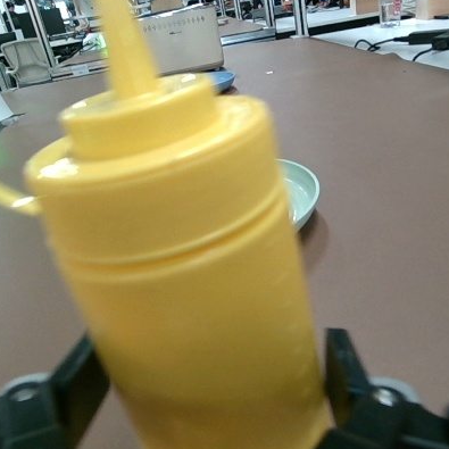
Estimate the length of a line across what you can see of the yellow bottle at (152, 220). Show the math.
Actual size ≈ 5.2 cm
Edge pixels: (50, 243), (285, 191)
Size in pixels = √((285 - 50)² + (243 - 191)²) = 241 px
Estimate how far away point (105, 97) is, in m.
0.09
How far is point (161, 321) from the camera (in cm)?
9.0
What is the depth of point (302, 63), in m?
1.16
